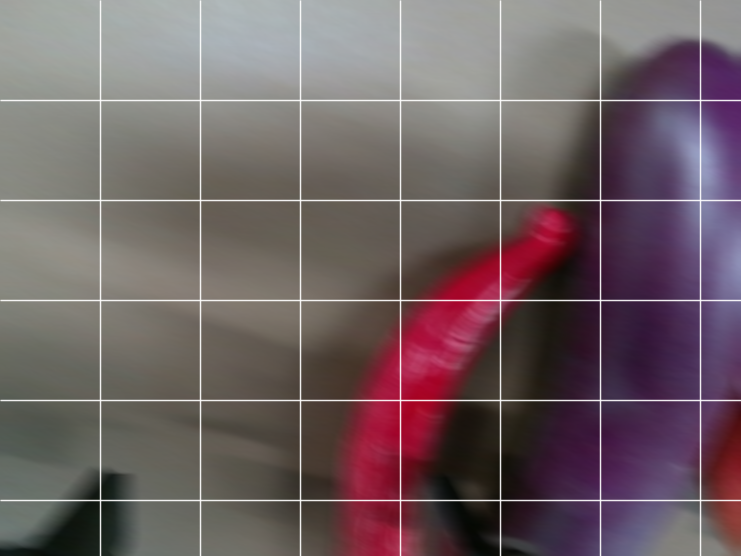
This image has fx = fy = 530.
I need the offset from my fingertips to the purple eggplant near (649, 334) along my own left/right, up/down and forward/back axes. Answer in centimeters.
9.0 to the right, then 5.4 up, then 3.6 back

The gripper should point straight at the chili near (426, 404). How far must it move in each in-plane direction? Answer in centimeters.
4.2 to the right, then 3.1 up

